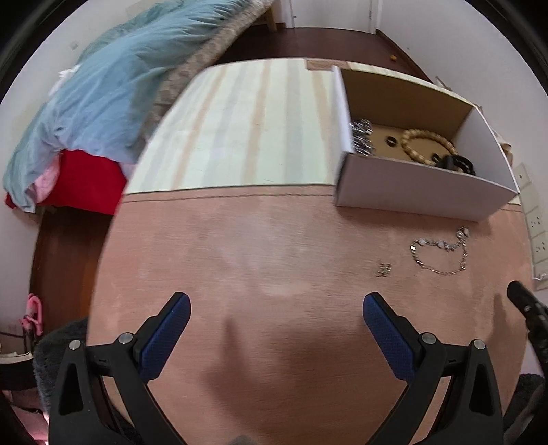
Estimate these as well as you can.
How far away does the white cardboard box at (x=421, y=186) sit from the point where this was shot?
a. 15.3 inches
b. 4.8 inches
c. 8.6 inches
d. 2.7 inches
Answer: b
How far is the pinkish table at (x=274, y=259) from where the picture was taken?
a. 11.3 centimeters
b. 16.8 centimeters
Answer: b
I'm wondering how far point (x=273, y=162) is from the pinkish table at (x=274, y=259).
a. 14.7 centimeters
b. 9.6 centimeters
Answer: b
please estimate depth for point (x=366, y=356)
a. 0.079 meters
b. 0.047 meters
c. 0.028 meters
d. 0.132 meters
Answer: d
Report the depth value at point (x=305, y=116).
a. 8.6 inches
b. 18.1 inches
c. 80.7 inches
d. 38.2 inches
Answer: a
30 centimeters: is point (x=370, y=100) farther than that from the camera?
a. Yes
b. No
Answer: b
